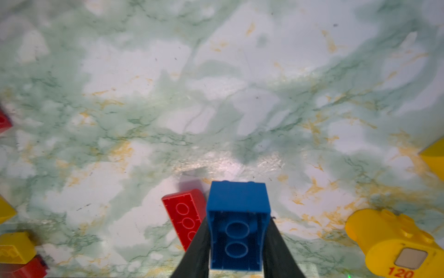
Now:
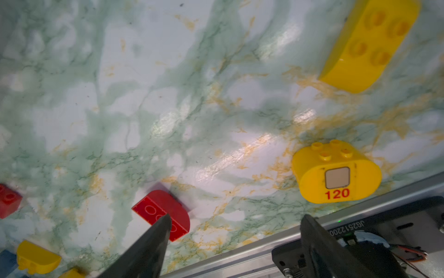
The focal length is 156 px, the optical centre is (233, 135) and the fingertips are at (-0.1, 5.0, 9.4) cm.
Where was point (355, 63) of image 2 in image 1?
out of view
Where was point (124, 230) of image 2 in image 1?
[121, 213]
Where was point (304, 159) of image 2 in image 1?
[373, 224]
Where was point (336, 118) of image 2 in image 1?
[414, 195]
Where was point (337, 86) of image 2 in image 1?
[431, 167]
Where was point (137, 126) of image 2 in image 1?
[212, 113]
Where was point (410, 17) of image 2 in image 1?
out of view
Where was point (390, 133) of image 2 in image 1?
out of view
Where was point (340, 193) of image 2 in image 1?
[403, 273]
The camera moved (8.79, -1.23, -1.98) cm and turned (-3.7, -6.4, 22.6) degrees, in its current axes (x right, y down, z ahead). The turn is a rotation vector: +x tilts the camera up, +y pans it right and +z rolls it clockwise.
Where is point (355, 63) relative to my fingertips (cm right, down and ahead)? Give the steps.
In image 1: out of view, so can't triangulate
Depth ≈ 10.5 cm
Right of the camera ≈ 8.2 cm
Down from the camera ≈ -4.6 cm
From the fingertips = (right, down, depth) − fingertips = (8.2, -4.6, 10.5) − (-0.1, 5.0, 9.4) = (8.3, -9.6, 1.1) cm
Between the fingers? no
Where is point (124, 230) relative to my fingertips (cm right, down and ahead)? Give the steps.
In image 1: (121, 213)
Lens distortion: small
Corrected for the turn = (121, 213) rotated by (3.7, 6.4, -22.6) degrees = (181, 227)
Shift in x = 181 − 124 = 57 px
Pixels from centre = 181 − 233 = -52 px
Depth = (focal length × move right − pixels from centre × move ahead) / shift = (156 × 8.79 − (-52) × (-1.98)) / 57 = (1371.24 − 102.96) / 57 = 1268.28 / 57 = 22.3 cm
Right of the camera ≈ -15.7 cm
Down from the camera ≈ 12.7 cm
From the fingertips = (right, down, depth) − fingertips = (-15.7, 12.7, 22.3) − (-0.1, 5.0, 9.4) = (-15.6, 7.7, 12.9) cm
Between the fingers? no
